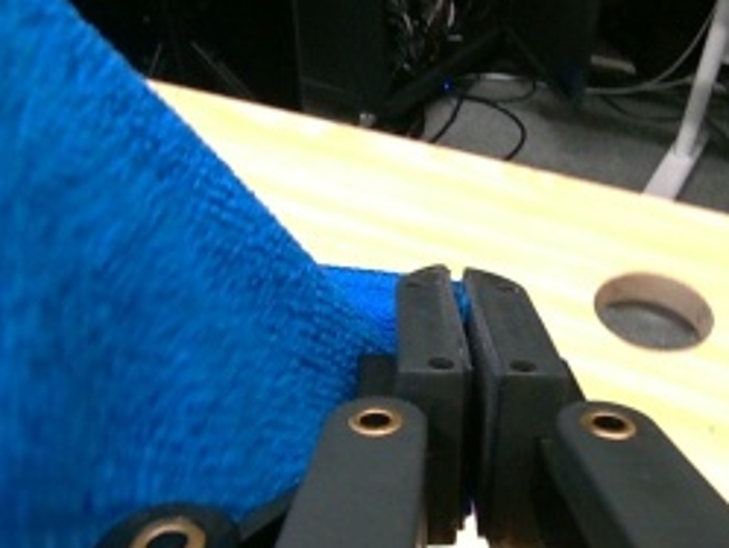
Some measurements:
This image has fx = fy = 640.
estimated 3D distance, point <566, 142> to point <329, 133> - 132 centimeters
point <291, 45> z-depth - 143 centimeters
distance from point <481, 86> to point <364, 227> - 165 centimeters
point <329, 133> minus point <338, 197> depth - 5 centimeters
more distant of point <566, 142> / point <481, 86> - point <481, 86>
depth at point <364, 227> - 33 centimeters
point <499, 203> z distance from camera - 34 centimeters
